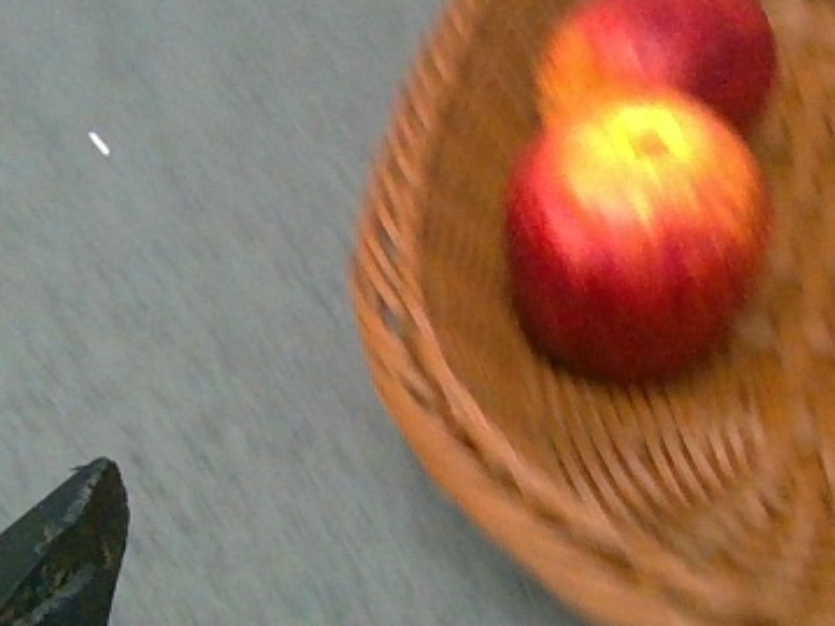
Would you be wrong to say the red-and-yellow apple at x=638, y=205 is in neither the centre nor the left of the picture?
No
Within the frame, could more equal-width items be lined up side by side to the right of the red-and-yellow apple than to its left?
No
